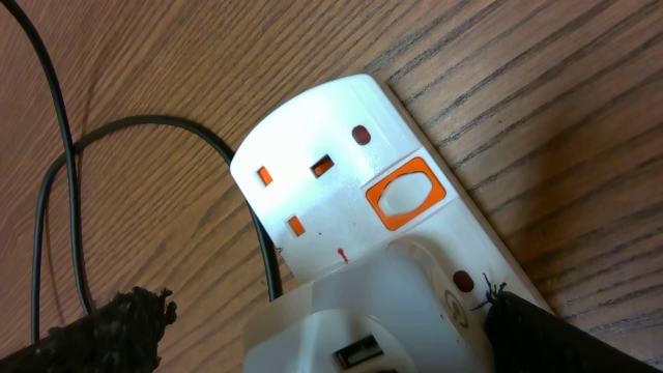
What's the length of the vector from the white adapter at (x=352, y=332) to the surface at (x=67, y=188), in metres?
Roughly 0.241 m in a straight line.
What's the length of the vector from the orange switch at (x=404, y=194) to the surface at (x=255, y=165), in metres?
Roughly 0.056 m in a straight line.
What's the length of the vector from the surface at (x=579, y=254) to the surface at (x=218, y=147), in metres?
Roughly 0.150 m in a straight line.
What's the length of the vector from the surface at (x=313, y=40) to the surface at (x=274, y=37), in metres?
Roughly 0.020 m in a straight line.
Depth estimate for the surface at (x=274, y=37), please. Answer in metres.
Looks like 0.146 m.
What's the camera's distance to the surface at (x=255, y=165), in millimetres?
That's 126 mm.
